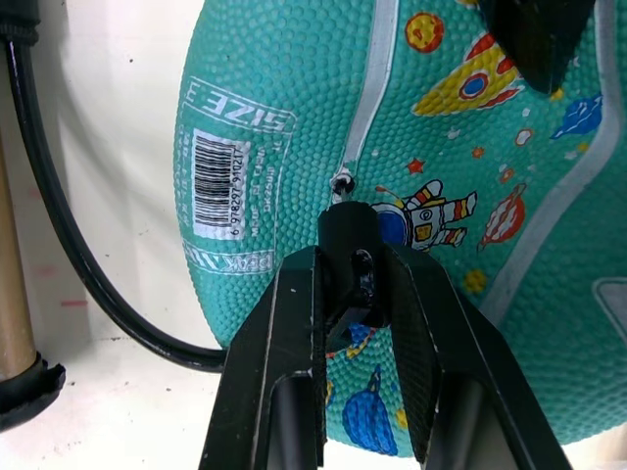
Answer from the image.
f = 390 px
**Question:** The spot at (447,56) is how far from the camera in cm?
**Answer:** 9.2

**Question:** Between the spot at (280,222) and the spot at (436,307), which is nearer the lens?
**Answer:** spot at (436,307)

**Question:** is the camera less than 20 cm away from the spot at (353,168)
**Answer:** yes

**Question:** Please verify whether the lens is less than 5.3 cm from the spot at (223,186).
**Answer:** no

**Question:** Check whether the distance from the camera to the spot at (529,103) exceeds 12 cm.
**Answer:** no

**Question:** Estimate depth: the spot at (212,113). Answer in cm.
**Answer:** 9.2

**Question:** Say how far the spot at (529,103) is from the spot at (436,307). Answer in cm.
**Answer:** 6.4

